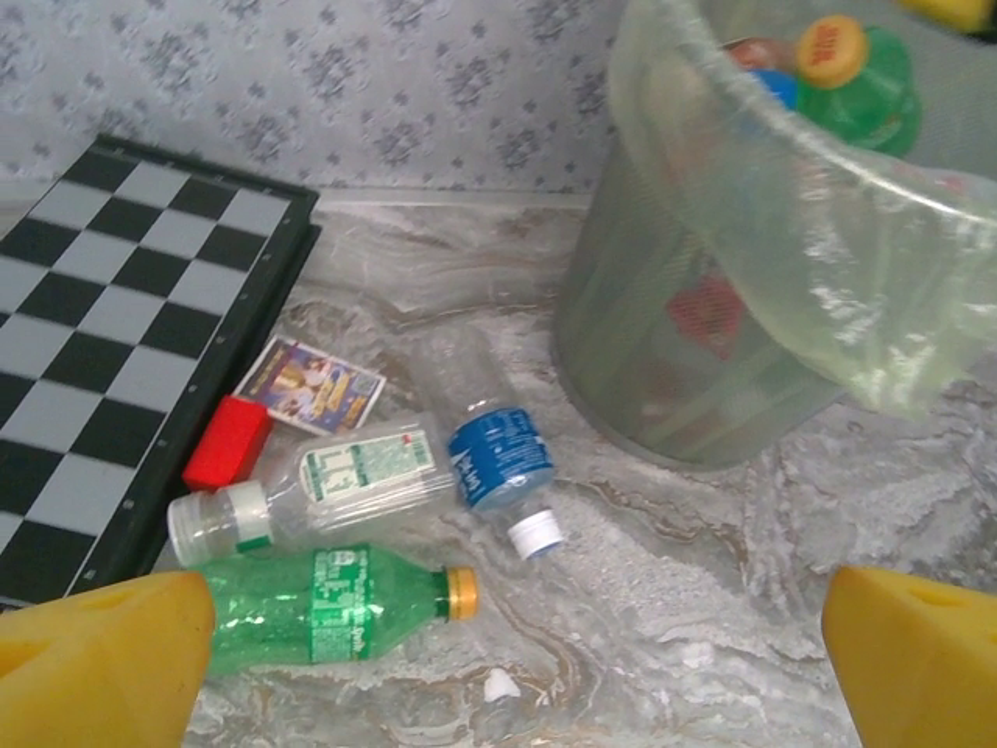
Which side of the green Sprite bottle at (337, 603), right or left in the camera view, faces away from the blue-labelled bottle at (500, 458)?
left

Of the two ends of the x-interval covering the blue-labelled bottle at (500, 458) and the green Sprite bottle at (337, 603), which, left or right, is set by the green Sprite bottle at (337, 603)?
left

